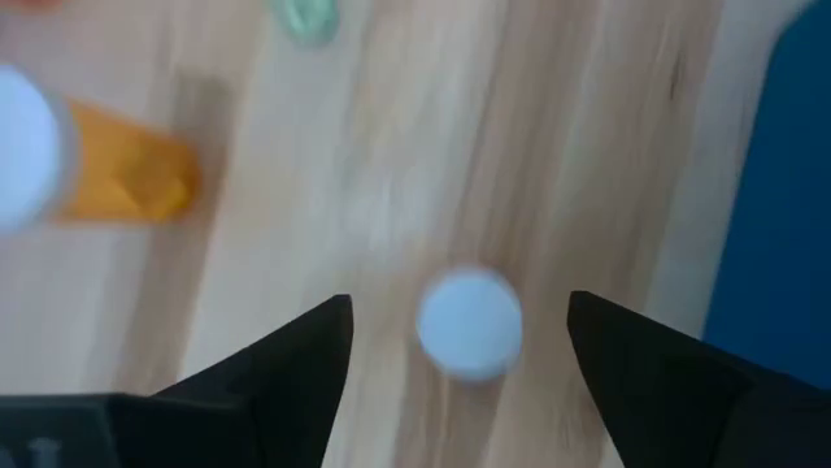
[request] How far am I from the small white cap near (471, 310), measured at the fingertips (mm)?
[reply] The fingertips are 12 millimetres from the small white cap near (471, 310).
